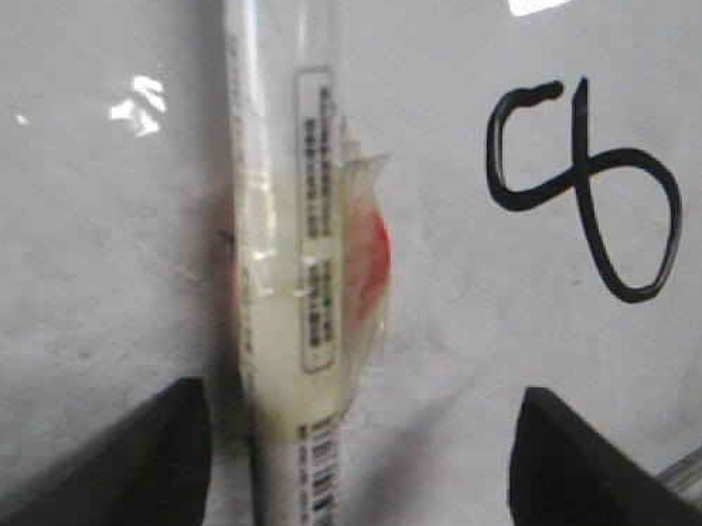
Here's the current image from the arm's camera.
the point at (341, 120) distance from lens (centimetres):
12.5
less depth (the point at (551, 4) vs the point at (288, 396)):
point at (288, 396)
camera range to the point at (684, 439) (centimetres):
20.5
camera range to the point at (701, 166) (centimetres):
17.6
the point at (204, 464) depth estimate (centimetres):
12.5
